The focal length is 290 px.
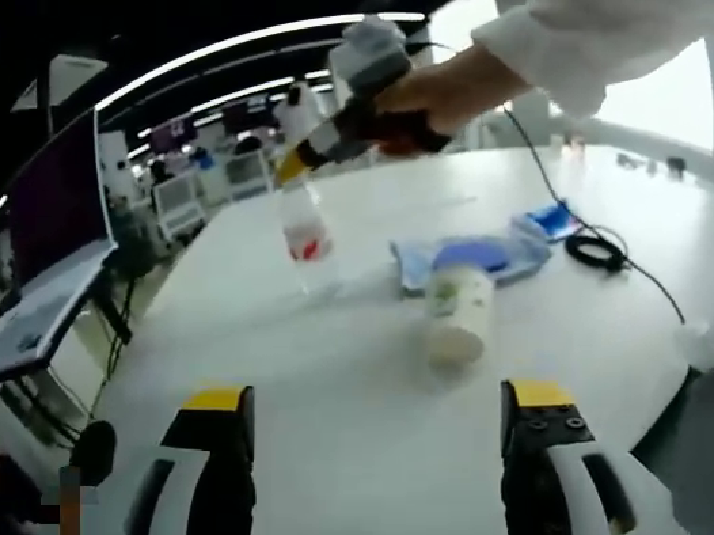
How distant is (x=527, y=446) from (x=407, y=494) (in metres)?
0.14

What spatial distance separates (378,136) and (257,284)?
1.019 feet

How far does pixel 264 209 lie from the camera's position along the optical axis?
0.88m

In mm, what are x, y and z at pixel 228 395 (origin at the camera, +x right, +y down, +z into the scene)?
(-50, 49, 96)

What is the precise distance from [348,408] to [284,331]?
141 millimetres

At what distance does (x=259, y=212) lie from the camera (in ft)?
2.84

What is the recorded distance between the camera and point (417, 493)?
0.500 ft

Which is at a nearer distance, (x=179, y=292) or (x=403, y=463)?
(x=403, y=463)

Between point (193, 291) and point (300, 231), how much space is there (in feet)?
1.00

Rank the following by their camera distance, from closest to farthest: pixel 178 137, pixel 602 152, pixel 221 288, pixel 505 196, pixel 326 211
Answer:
1. pixel 221 288
2. pixel 505 196
3. pixel 326 211
4. pixel 602 152
5. pixel 178 137

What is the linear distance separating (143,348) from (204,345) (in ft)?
0.44

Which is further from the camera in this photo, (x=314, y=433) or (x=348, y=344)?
(x=348, y=344)

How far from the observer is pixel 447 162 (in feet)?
3.41

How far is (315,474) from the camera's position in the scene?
0.587 ft

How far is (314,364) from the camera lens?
286mm

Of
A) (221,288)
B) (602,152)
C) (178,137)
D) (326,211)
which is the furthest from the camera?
(178,137)

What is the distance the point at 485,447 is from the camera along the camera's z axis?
0.560ft

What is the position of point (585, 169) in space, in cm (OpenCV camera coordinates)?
(83.7, -36.1, 76.8)

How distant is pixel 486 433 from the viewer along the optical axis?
18.0cm

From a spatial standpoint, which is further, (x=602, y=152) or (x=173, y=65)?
(x=173, y=65)

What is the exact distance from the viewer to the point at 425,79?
0.663 ft

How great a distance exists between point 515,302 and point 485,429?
170mm

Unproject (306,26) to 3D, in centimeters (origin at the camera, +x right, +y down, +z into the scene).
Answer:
(-81.3, -359.3, 315.7)
